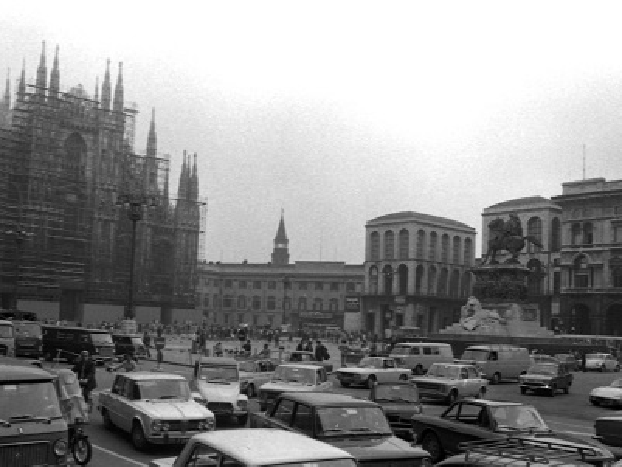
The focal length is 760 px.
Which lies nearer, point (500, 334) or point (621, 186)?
point (500, 334)

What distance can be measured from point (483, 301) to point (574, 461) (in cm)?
4745

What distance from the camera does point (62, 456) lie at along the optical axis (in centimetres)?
970

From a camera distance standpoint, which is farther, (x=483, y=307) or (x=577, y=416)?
(x=483, y=307)

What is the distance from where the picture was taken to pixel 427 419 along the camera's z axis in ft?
46.8

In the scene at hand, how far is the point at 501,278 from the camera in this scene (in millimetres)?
54669

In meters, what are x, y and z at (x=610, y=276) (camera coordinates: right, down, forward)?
(30.18, 4.39, 79.19)

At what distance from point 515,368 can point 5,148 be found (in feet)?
195

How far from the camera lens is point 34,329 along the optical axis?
3191 cm

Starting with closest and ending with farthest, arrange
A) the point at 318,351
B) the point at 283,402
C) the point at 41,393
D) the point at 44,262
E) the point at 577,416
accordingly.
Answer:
1. the point at 41,393
2. the point at 283,402
3. the point at 577,416
4. the point at 318,351
5. the point at 44,262

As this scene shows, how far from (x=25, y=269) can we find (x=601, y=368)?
55.4 m

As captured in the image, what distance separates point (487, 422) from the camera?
1332 centimetres

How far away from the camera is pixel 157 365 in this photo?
37.1 m

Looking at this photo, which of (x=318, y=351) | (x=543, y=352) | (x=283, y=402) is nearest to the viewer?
(x=283, y=402)

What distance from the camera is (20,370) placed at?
1016cm

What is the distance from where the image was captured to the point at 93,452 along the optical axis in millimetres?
13987

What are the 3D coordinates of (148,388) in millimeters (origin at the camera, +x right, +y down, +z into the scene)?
(-3281, 3124, 15143)

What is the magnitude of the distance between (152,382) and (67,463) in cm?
537

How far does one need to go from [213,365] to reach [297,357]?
11309 mm

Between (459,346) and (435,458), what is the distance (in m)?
39.3

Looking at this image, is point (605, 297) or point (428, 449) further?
point (605, 297)

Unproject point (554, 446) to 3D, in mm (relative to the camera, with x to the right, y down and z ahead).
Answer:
(3163, 2770, 10155)

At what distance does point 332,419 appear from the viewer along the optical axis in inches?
439
